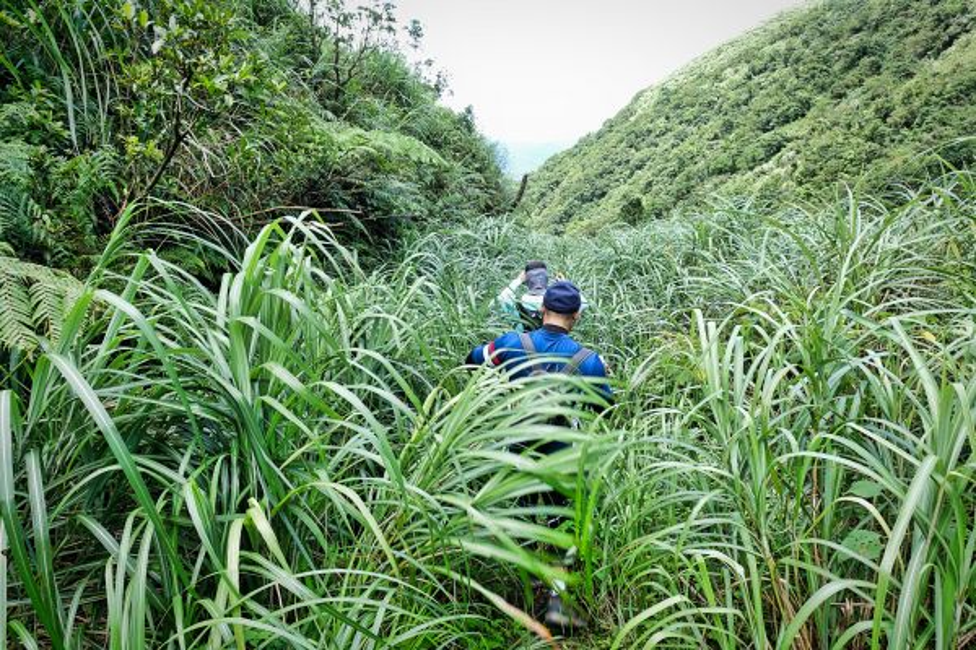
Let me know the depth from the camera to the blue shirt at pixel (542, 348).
The camera is 309.0 centimeters from the blue shirt at pixel (542, 348).

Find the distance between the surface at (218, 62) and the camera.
Its depth is about 338.6 centimeters.

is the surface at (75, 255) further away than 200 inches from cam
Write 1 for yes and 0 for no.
0

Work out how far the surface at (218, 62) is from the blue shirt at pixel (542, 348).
Somewhere around 236.3 centimeters.

